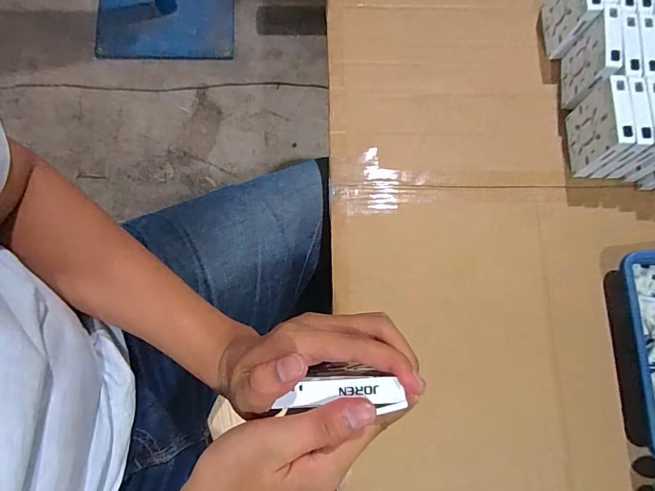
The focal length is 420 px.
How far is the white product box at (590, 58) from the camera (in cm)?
52.3
